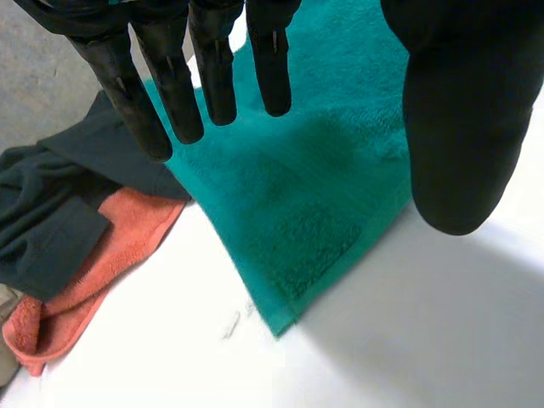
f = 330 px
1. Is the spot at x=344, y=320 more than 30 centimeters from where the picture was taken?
no
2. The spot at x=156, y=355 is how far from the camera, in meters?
0.231 meters.
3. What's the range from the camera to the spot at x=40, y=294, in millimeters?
Somewhere near 286 millimeters.
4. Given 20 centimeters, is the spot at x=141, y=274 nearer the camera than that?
no
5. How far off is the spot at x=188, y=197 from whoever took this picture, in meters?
Approximately 0.292 meters.
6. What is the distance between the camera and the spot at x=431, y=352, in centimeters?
Approximately 15.4 centimeters.
